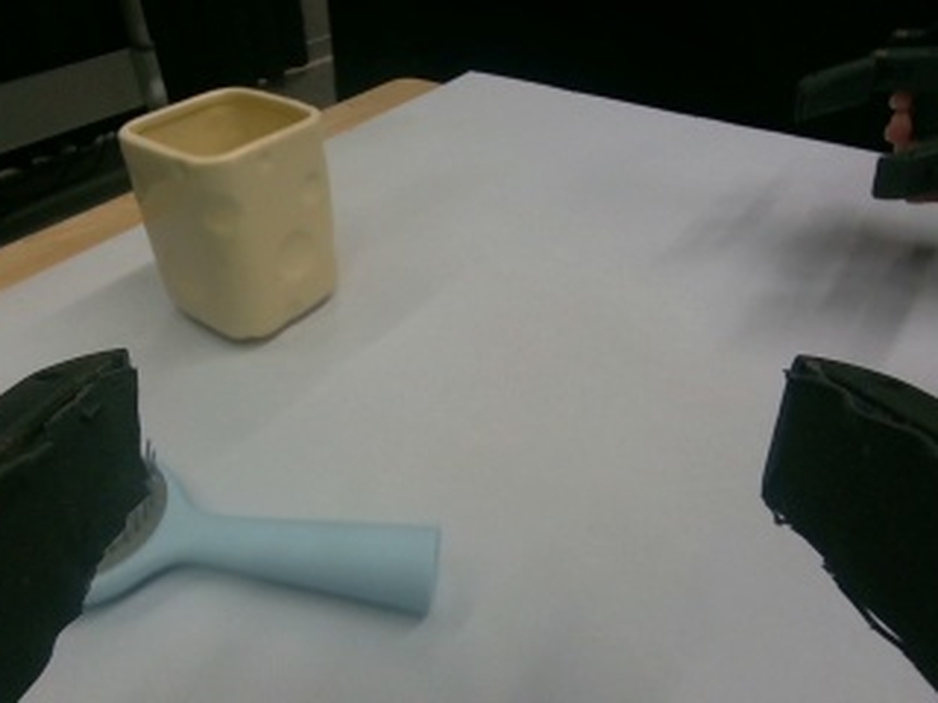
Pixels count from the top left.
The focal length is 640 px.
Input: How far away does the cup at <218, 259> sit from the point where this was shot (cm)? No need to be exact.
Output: 32 centimeters
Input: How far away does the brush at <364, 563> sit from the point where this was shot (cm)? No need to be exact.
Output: 23 centimeters
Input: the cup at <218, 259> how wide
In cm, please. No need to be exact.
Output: 10 centimeters
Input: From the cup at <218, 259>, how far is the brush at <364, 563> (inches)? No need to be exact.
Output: 7 inches
